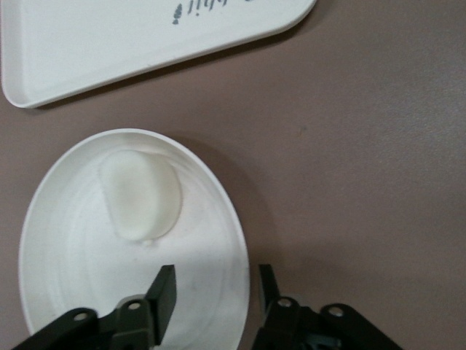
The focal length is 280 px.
How far is the plate located at (76,265) laterally from where the fingertips are (centimeters)? Round it. Reply in plain English.
Answer:
11 cm to the left, roughly.
tcp to the plate located at (76,265) along the approach axis, how far
[centimeters] Round it. Reply in plain English.
Answer:
6 cm more.
